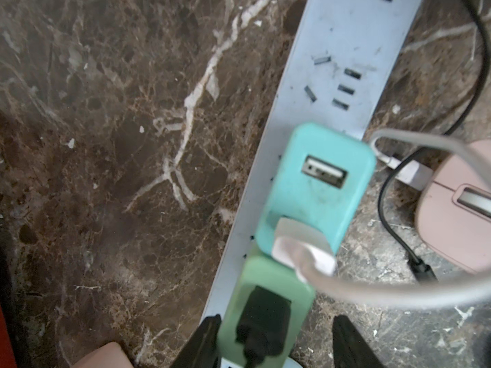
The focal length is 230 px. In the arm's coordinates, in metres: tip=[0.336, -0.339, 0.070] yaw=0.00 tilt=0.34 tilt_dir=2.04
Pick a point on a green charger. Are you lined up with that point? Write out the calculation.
Green charger: pixel (300, 307)
Where the gripper would land: (276, 327)
Error right in the image ≈ 0.010 m
Error up in the image ≈ 0.022 m
Image right, in the arm's axes = (cos(yaw), sin(yaw)) = (cos(0.00), sin(0.00)) = (1.000, 0.000)
Image up, in the arm's axes = (-sin(yaw), cos(yaw)) = (0.000, 1.000)
Move = error right * image right + error up * image up = 0.010 * (1.000, 0.000) + 0.022 * (0.000, 1.000) = (0.010, 0.022) m
Target = tip + move = (0.336, -0.339) + (0.010, 0.022) = (0.346, -0.317) m
Distance to move = sqrt(0.010^2 + 0.022^2) = 0.024 m
Lined up (within 0.02 m)? 0.024 >= 0.02, so no
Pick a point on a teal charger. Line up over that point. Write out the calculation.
Teal charger: pixel (317, 191)
Where the gripper would land: (276, 327)
Error right in the image ≈ 0.015 m
Error up in the image ≈ 0.056 m
Image right, in the arm's axes = (cos(yaw), sin(yaw)) = (cos(0.00), sin(0.00)) = (1.000, 0.000)
Image up, in the arm's axes = (-sin(yaw), cos(yaw)) = (0.000, 1.000)
Move = error right * image right + error up * image up = 0.015 * (1.000, 0.000) + 0.056 * (0.000, 1.000) = (0.015, 0.056) m
Target = tip + move = (0.336, -0.339) + (0.015, 0.056) = (0.351, -0.283) m
Distance to move = sqrt(0.015^2 + 0.056^2) = 0.058 m
Lined up already (within 0.02 m)? 0.058 >= 0.02, so no
